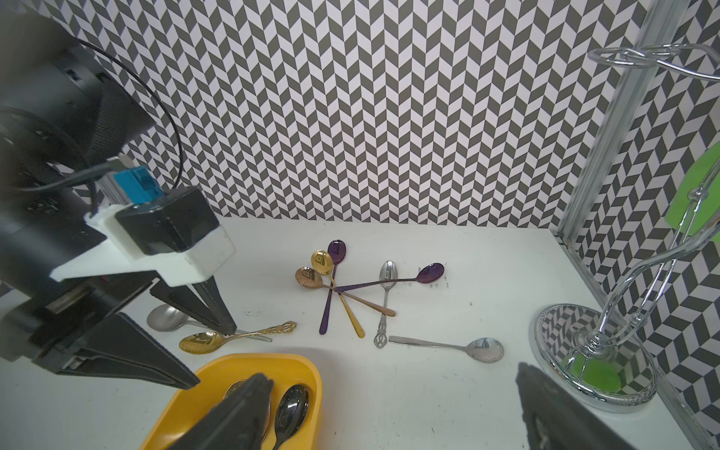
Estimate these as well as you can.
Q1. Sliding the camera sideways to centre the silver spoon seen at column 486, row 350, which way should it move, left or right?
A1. right

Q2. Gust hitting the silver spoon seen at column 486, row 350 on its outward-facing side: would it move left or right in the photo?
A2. left

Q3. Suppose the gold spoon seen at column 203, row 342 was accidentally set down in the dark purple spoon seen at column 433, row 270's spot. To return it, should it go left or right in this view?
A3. left

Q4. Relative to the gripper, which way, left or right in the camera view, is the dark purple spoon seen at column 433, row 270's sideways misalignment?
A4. right

